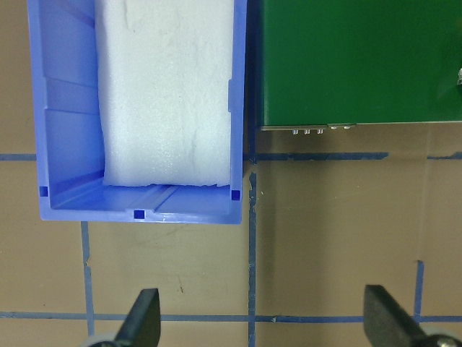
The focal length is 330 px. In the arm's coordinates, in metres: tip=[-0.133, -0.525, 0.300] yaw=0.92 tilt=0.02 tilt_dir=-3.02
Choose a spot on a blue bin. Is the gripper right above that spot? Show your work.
Blue bin: at (73, 193)
Where the gripper would land: (247, 194)
Gap right in the image ≈ -0.195 m
Gap up in the image ≈ 0.020 m
Image right, in the arm's axes = (cos(yaw), sin(yaw)) = (cos(0.92), sin(0.92)) = (0.606, 0.796)
Image up, in the arm's axes = (-sin(yaw), cos(yaw)) = (-0.796, 0.606)
Move = gap right * image right + gap up * image up = -0.195 * (0.606, 0.796) + 0.020 * (-0.796, 0.606) = (-0.134, -0.143) m
Goal = tip + move = (-0.133, -0.525) + (-0.134, -0.143) = (-0.267, -0.668) m
Distance to move = sqrt((-0.134)^2 + (-0.143)^2) = 0.196 m
Lined up (within 0.02 m)? 0.196 >= 0.02, so no
